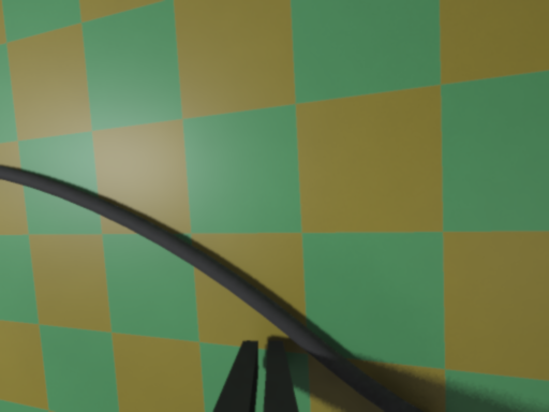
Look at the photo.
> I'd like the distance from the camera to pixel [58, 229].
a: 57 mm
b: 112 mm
b
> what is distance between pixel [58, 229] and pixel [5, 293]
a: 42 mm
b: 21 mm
a
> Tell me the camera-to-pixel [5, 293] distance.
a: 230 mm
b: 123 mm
b
